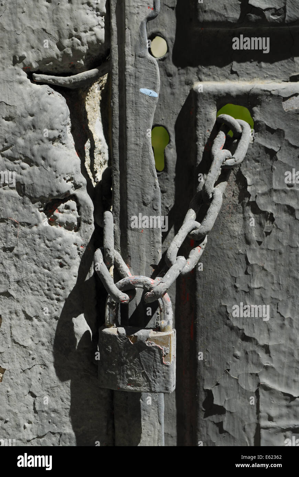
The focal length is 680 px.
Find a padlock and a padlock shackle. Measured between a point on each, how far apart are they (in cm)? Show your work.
Padlock: pixel (137, 348), depth ≈ 44.8 cm
Padlock shackle: pixel (145, 286), depth ≈ 43.7 cm
Gap in the image plane ≈ 4.2 cm
Depth gap = 44.8 − 43.7 = 1.1 cm
Distance = √(gap in the image plane² + depth gap²) = √(4.2² + 1.1²) = 4.3 cm
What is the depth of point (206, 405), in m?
0.494
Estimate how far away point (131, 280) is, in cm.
44.2
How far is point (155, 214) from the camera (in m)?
0.469
